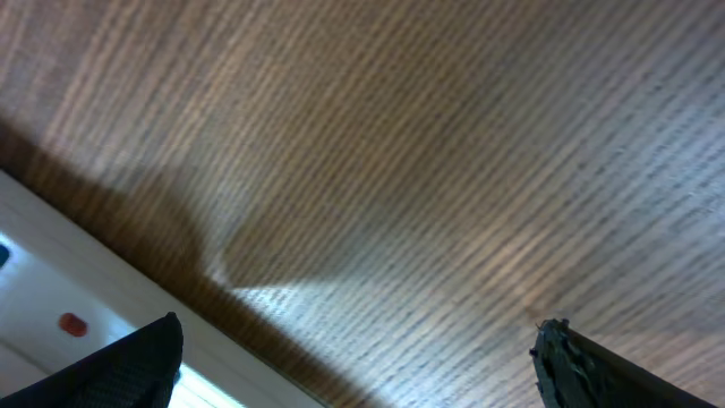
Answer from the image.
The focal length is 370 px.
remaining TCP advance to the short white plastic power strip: 8 millimetres.
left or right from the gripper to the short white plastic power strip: Left.
